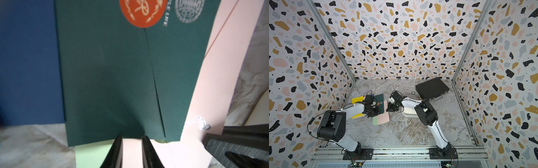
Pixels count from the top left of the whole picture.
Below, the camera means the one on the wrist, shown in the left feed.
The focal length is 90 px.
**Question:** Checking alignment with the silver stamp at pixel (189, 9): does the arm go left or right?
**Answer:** Right.

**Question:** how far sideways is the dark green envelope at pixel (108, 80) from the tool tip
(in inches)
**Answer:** Left: 0.8 inches.

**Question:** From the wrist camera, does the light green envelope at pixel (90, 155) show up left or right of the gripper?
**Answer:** Left.

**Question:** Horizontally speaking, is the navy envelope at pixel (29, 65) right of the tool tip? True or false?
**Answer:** False.

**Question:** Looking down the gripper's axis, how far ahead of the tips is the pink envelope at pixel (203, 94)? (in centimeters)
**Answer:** ~3.1 centimeters.

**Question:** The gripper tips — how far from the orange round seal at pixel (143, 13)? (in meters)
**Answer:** ~0.104 meters.

